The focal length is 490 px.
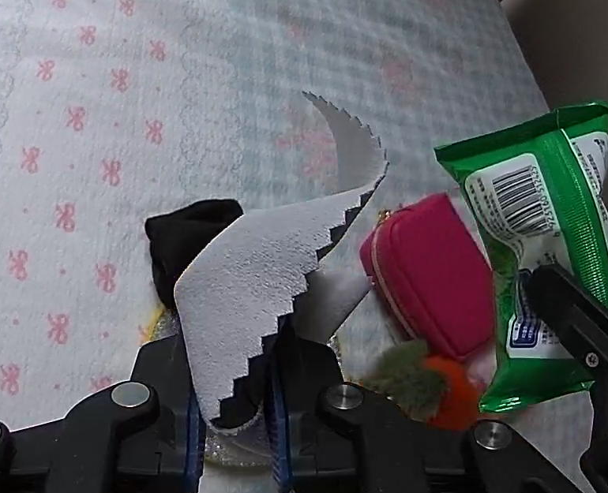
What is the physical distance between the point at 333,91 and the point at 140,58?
139mm

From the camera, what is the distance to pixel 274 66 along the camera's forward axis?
1.058ft

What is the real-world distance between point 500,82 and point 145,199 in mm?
362

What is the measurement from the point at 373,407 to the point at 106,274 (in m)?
0.20

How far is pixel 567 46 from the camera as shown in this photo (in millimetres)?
603

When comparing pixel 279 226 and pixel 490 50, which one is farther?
pixel 490 50

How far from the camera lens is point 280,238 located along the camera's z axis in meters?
0.09

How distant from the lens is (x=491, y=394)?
6.56 inches

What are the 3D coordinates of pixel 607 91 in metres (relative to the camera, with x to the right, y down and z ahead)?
(0.425, -0.192, 0.550)

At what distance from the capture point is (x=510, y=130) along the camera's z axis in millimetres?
168

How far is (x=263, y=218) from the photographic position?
95 mm

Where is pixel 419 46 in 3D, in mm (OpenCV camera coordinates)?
(107, -174, 401)

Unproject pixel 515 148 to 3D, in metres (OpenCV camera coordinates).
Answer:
(0.080, -0.034, 0.167)

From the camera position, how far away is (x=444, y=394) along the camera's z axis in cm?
24.8

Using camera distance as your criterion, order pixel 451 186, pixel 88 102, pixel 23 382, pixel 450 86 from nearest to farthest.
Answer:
pixel 23 382 → pixel 88 102 → pixel 451 186 → pixel 450 86

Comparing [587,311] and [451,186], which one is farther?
[451,186]

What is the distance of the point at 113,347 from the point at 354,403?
7.28 inches

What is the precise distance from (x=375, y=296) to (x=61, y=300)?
18.5cm

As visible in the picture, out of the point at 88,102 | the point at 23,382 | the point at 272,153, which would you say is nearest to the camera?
the point at 23,382

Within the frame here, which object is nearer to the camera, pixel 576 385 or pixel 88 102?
pixel 576 385

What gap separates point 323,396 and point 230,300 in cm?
2.4

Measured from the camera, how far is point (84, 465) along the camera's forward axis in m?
0.06

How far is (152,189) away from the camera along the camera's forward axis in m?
0.26
